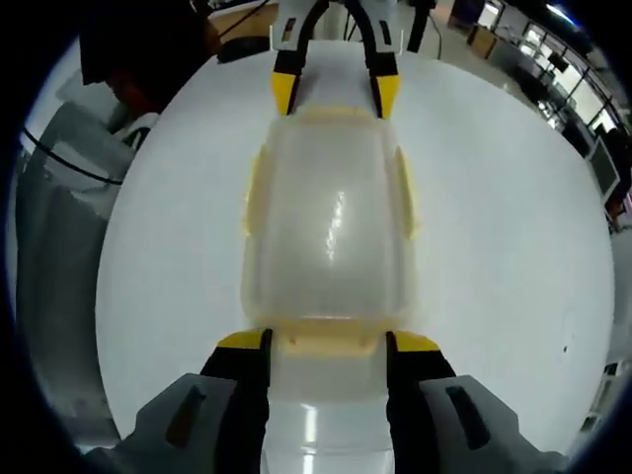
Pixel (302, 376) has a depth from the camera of 0.112 m.
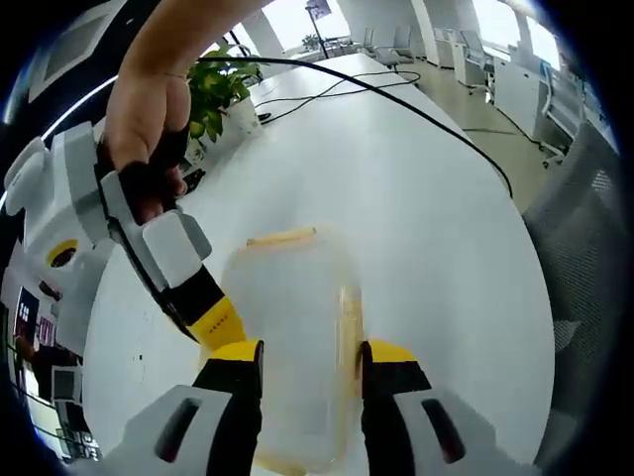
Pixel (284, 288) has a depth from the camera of 0.226 m.
